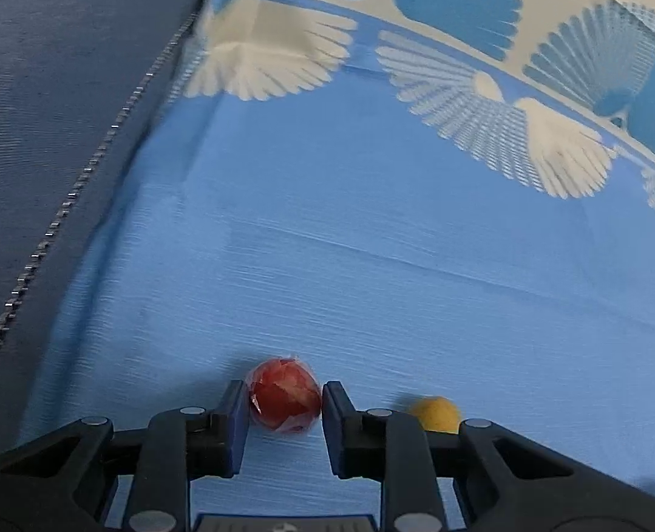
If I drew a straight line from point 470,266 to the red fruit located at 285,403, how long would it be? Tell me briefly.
Just about 17.4 cm.

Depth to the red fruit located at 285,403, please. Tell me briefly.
Maybe 14.2 cm.

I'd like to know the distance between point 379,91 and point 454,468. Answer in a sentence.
My estimate is 33.9 cm.

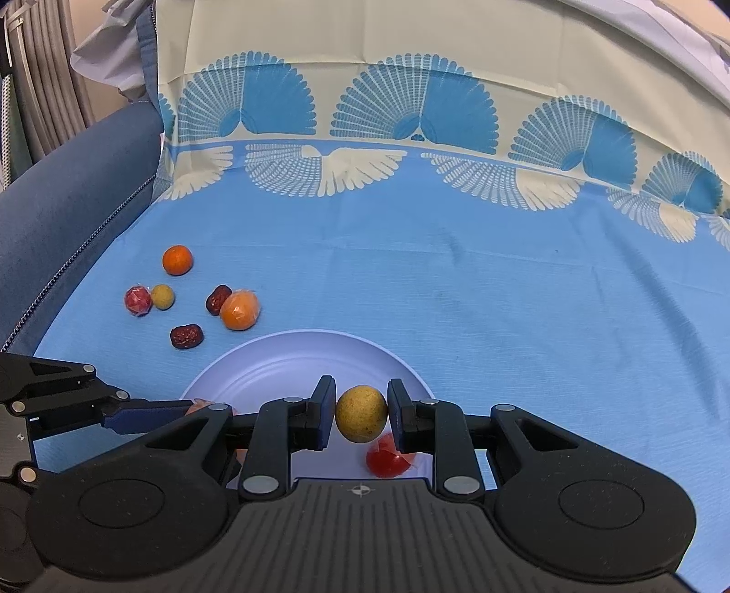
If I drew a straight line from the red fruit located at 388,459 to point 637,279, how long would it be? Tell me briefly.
Just about 37.2 cm.

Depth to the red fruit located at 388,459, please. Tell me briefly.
Maybe 20.1 cm.

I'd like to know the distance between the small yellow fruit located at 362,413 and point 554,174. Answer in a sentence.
My estimate is 54.8 cm.

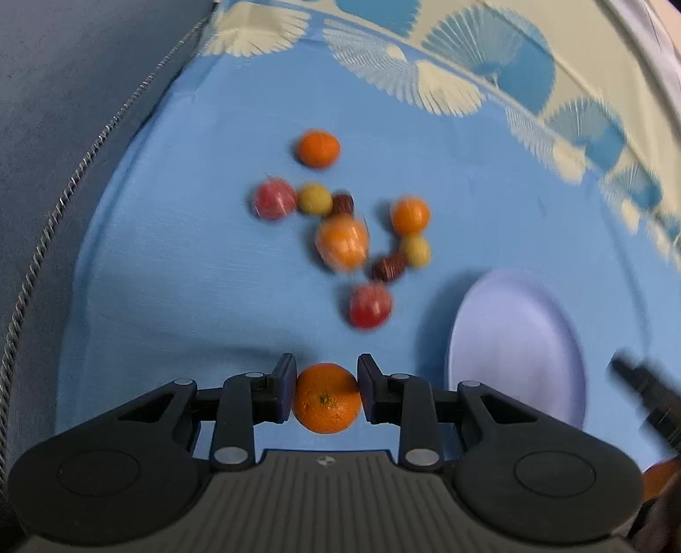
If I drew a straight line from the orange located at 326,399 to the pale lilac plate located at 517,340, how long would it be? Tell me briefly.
Just about 22.3 cm.

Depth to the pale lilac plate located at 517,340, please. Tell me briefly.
Maybe 27.1 cm.

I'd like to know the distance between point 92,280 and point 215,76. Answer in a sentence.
My estimate is 25.7 cm.

